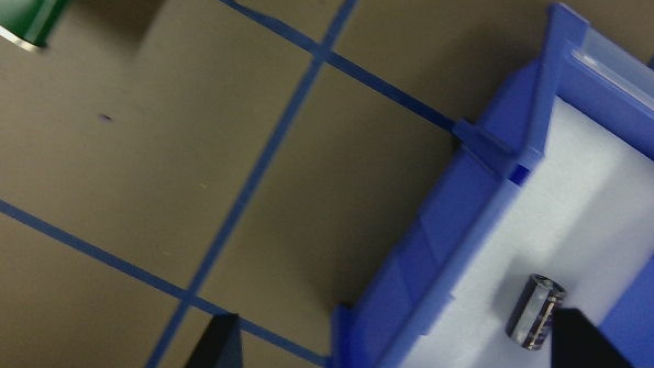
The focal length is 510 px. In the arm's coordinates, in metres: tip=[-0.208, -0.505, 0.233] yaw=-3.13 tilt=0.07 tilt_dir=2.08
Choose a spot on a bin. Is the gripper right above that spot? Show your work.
Bin: at (434, 266)
Going straight down, the gripper lands at: (360, 161)
Gap right in the image ≈ 0.041 m
Gap up in the image ≈ -0.045 m
Image right, in the arm's axes = (cos(yaw), sin(yaw)) = (cos(-3.13), sin(-3.13)) = (-1.000, -0.012)
Image up, in the arm's axes = (-sin(yaw), cos(yaw)) = (0.012, -1.000)
Move = gap right * image right + gap up * image up = 0.041 * (-1.000, -0.012) + (-0.045) * (0.012, -1.000) = (-0.042, 0.045) m
Target = tip + move = (-0.208, -0.505) + (-0.042, 0.045) = (-0.250, -0.460) m
Length of the move = sqrt((-0.042)^2 + 0.045^2) = 0.062 m
Lined up (within 0.02 m)? 0.062 >= 0.02, so no
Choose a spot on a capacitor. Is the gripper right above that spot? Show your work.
Capacitor: at (535, 312)
Going straight down, the gripper lands at: (360, 161)
Gap right in the image ≈ 0.139 m
Gap up in the image ≈ -0.124 m
Image right, in the arm's axes = (cos(yaw), sin(yaw)) = (cos(-3.13), sin(-3.13)) = (-1.000, -0.012)
Image up, in the arm's axes = (-sin(yaw), cos(yaw)) = (0.012, -1.000)
Move = gap right * image right + gap up * image up = 0.139 * (-1.000, -0.012) + (-0.124) * (0.012, -1.000) = (-0.140, 0.122) m
Target = tip + move = (-0.208, -0.505) + (-0.140, 0.122) = (-0.348, -0.383) m
Length of the move = sqrt((-0.140)^2 + 0.122^2) = 0.186 m
Lined up (within 0.02 m)? 0.186 >= 0.02, so no
